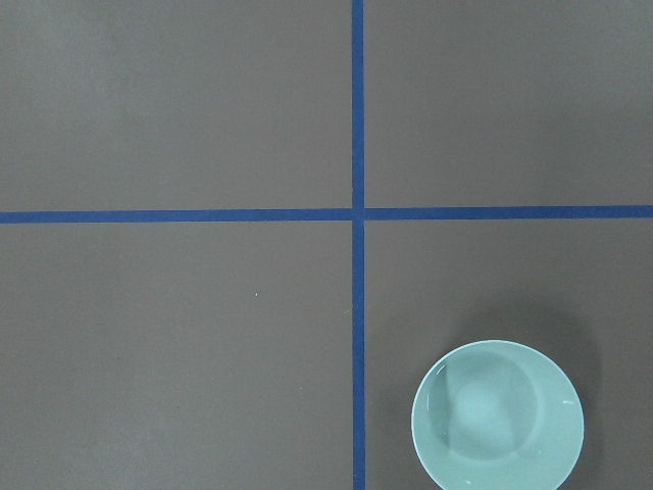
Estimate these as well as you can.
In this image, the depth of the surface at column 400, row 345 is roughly 0.387 m.
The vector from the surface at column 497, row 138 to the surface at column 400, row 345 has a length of 0.186 m.
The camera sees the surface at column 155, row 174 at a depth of 0.407 m.
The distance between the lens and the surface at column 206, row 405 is 0.399 m.
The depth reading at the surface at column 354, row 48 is 0.395 m.
